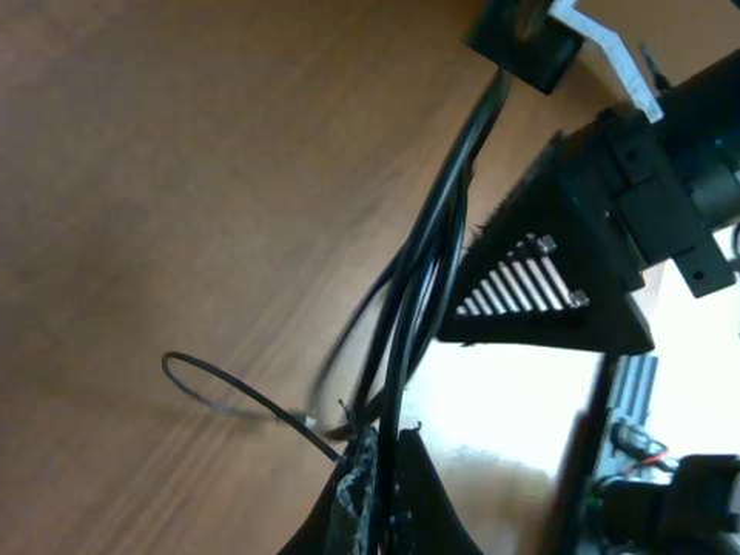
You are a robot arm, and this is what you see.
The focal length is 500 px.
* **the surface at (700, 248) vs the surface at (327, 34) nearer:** The surface at (700, 248).
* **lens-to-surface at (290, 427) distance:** 15.5 inches.
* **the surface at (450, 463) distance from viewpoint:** 17.4 inches.
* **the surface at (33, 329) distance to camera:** 13.4 inches.
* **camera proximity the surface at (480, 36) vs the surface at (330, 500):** The surface at (330, 500).
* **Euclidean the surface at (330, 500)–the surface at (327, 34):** 20.9 inches.
